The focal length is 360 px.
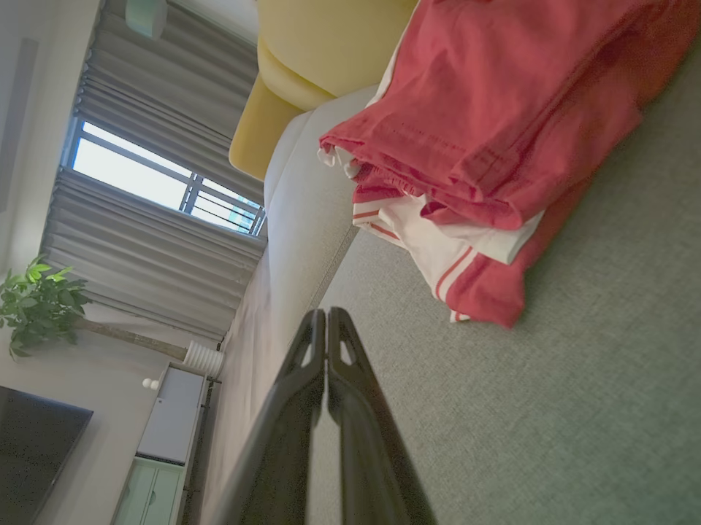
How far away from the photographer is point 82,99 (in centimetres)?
304.5

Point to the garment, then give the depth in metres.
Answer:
(496,145), 0.157 metres

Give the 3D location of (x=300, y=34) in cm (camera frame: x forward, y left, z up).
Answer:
(88.9, 12.1, 54.4)

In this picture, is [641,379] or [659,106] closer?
[641,379]

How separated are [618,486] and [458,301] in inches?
3.68

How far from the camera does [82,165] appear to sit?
131.11 inches

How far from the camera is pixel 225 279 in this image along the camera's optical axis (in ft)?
12.567

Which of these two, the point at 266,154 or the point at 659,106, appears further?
the point at 266,154

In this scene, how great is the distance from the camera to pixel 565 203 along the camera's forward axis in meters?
0.167

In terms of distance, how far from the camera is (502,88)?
0.539ft

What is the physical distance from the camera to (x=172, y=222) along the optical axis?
138.77 inches

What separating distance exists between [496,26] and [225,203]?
382.1 cm

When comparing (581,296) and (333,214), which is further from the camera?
(333,214)

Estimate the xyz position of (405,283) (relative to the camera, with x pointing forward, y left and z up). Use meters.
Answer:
(0.261, -0.039, -0.015)

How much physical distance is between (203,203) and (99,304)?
155.4 centimetres

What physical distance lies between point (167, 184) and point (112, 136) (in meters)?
0.628

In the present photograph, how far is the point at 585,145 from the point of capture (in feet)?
0.478

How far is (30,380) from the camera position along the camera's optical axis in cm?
244.5
